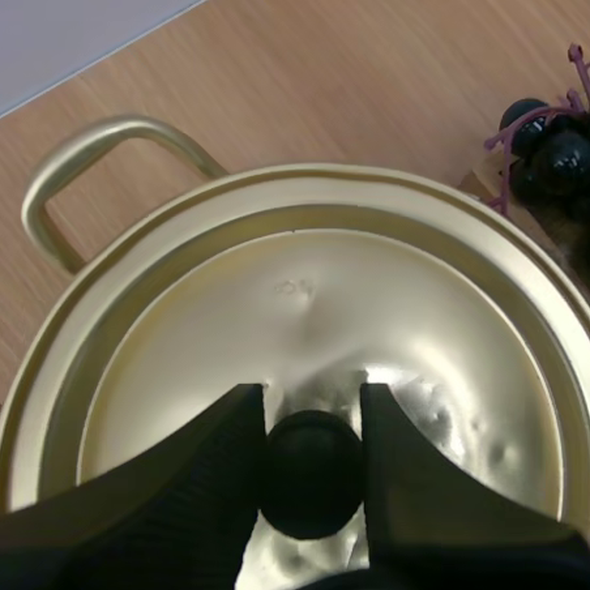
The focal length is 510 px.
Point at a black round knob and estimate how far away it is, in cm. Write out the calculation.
Position in the image: (312, 482)
Opposite edges: (311, 410), (311, 539)
Size in the image = 539 - 410 = 129 px
Real size ~ 2.8 cm
Depth = focal length * real size / size in the image = 510 * 2.8 / 129 = 11.1 cm
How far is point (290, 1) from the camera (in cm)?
24.5
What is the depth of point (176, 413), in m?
0.139
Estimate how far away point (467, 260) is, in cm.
14.6
